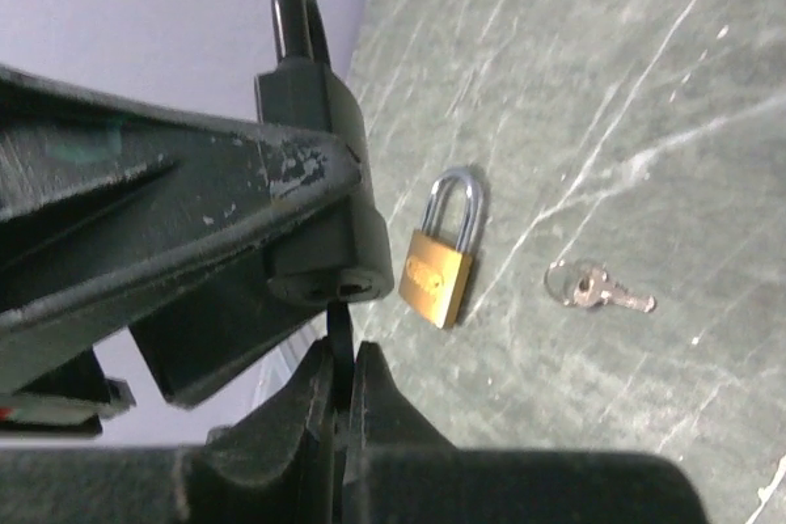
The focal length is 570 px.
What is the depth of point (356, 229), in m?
0.118
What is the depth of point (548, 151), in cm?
31.6
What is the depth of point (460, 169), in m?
0.379
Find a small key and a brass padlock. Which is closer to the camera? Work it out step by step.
Small key: pixel (599, 290), depth ≈ 27.3 cm
Brass padlock: pixel (436, 263), depth ≈ 37.8 cm
Compare the depths: 27.3 < 37.8
Answer: small key
